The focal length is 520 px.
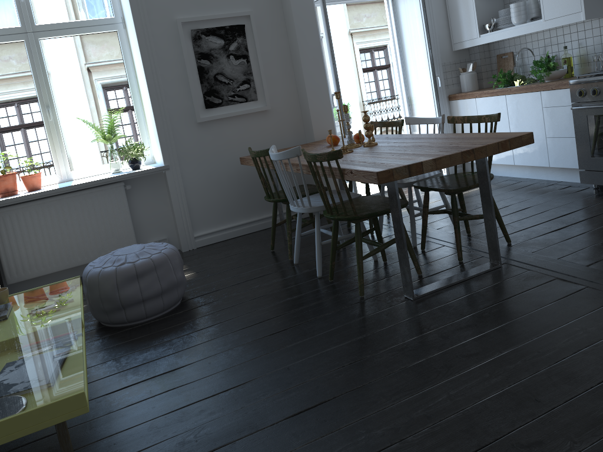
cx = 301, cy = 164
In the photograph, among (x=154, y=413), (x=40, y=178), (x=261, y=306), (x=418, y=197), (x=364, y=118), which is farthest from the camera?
(x=40, y=178)

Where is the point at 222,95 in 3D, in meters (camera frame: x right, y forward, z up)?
(-0.70, 4.59, 0.61)

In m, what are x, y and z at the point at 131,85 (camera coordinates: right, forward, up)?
(-1.55, 4.73, 0.72)

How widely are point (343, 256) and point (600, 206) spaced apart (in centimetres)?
186

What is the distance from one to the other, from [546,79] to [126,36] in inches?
149

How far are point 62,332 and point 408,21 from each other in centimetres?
1339

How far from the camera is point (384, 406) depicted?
1.83 metres

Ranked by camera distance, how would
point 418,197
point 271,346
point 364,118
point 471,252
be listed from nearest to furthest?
point 271,346
point 471,252
point 364,118
point 418,197

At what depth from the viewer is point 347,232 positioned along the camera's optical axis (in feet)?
13.7

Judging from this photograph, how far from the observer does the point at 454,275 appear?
286cm

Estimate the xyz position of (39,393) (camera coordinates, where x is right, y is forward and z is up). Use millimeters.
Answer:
(-4242, 8385, -3709)

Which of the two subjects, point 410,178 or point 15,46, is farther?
point 15,46

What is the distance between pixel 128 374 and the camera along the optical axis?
243cm

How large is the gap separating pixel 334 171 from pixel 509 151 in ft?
9.17

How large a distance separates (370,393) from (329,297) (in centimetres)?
99

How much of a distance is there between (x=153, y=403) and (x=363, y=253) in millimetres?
1802

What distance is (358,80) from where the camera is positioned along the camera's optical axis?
14.5 m

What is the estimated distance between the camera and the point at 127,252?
3.19m

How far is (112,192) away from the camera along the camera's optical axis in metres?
4.28

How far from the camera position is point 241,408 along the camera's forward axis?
198cm

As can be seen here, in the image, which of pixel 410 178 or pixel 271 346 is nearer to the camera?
pixel 271 346

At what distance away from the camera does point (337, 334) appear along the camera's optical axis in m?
2.45

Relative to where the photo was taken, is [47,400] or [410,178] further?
[47,400]
